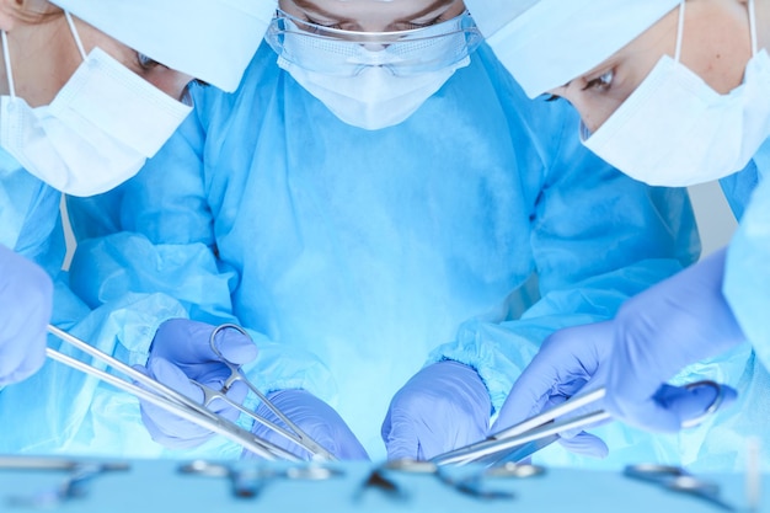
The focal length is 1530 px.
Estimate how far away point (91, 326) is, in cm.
127.0
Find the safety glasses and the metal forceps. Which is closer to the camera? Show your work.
Safety glasses: pixel (373, 47), depth: about 120.4 cm
Metal forceps: pixel (549, 429), depth: about 98.3 cm
Depths: 98.3 < 120.4
Closer to the camera: metal forceps
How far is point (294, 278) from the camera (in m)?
1.353
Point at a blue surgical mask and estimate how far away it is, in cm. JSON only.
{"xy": [372, 65], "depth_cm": 121.0}
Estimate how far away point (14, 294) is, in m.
1.026
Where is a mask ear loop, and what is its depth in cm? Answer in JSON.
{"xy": [75, 35], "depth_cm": 113.5}
